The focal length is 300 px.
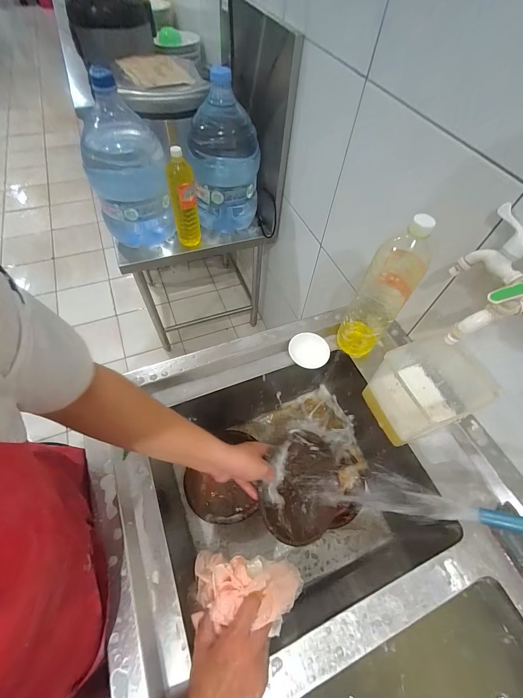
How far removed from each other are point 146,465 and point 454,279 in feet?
2.122

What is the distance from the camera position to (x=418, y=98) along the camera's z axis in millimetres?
953

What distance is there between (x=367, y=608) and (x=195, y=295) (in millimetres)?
1658

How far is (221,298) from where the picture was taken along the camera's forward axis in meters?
1.811

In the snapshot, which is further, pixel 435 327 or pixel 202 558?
pixel 435 327

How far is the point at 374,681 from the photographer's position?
0.454m

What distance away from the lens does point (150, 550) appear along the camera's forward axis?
17.99 inches

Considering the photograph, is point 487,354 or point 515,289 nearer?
point 515,289

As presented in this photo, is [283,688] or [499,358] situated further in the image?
[499,358]

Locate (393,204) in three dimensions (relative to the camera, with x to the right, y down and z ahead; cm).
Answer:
(37.1, -40.7, 84.5)

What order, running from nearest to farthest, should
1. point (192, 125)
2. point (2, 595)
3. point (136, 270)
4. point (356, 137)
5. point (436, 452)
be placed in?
point (2, 595), point (436, 452), point (356, 137), point (192, 125), point (136, 270)

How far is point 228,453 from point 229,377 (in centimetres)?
18.6

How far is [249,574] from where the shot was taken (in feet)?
1.433

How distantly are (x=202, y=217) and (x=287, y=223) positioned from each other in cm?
32.5

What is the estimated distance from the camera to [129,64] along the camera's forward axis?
0.910 m

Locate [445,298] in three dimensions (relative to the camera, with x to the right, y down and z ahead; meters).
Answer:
(0.358, -0.099, 0.584)

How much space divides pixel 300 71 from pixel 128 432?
103.1 centimetres

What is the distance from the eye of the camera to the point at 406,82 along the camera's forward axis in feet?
2.878

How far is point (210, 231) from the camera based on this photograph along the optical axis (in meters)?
1.133

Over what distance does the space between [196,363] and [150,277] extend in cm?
141.2

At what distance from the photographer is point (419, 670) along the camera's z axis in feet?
1.532

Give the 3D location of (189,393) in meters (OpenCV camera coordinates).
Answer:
(-0.144, 0.088, 0.598)

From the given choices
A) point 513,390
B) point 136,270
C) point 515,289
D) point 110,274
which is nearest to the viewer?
point 515,289
